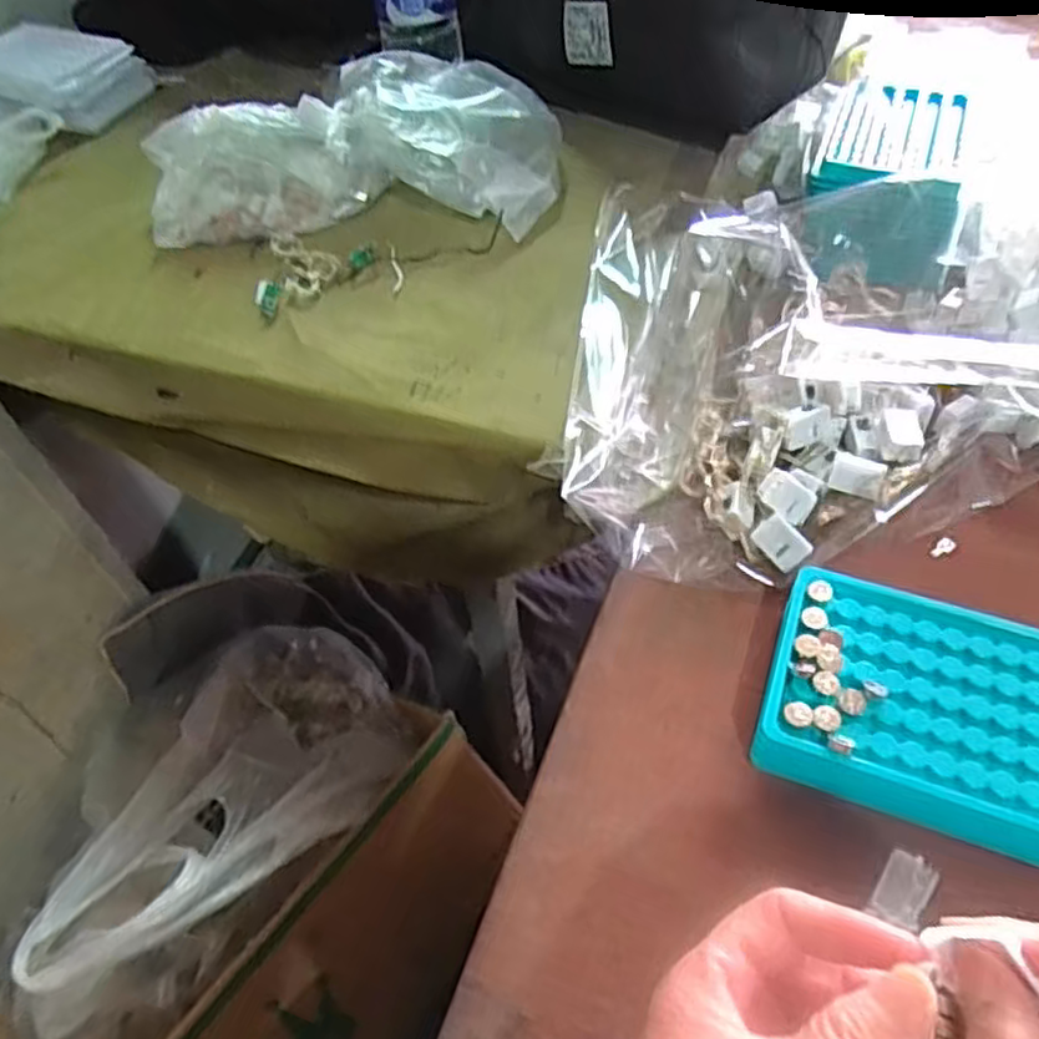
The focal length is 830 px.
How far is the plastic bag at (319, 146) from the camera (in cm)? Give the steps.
Edges: (143, 151), (562, 141)
Physical size ~ 29.9 cm
Size in pixels = sqrt((562 - 143)**2 + (151 - 141)**2) = 419 px
Distance from the camera = focal length * physical size / size in pixels = 830 * 29.9 / 419 = 59.2 cm
